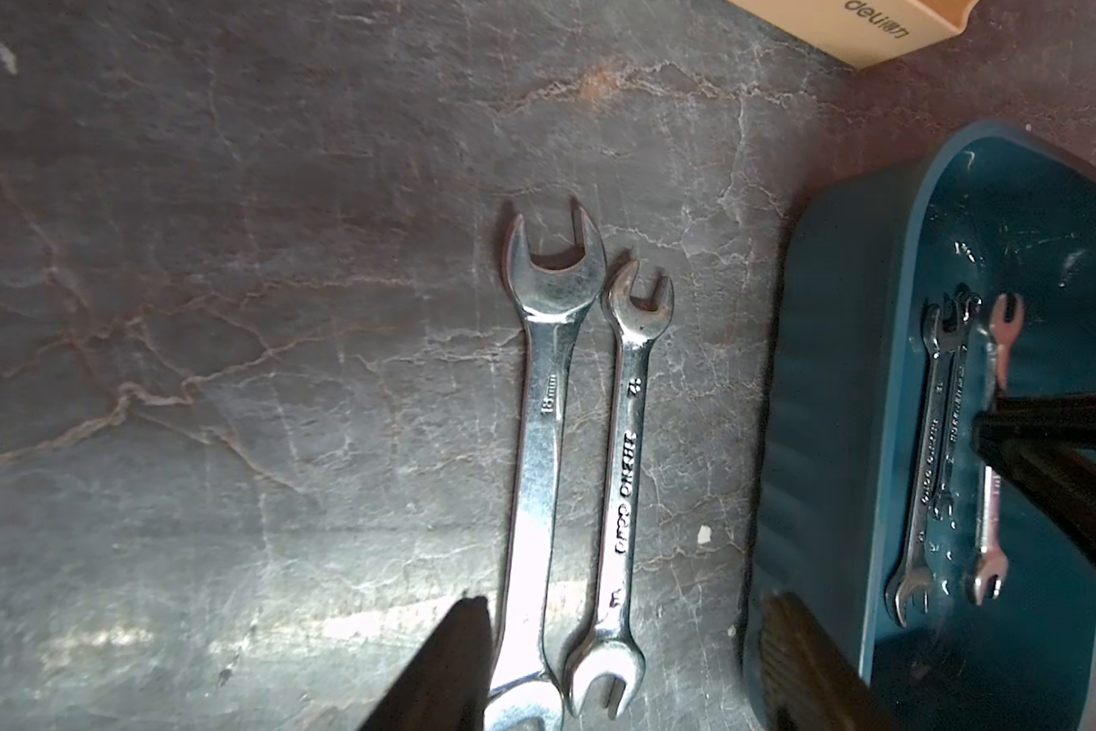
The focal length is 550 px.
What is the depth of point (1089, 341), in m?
0.249
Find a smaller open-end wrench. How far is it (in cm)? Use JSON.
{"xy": [909, 581], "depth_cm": 27.0}
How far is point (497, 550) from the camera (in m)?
0.175
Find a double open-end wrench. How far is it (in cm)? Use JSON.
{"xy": [607, 655], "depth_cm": 19.3}
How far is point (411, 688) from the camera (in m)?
0.072
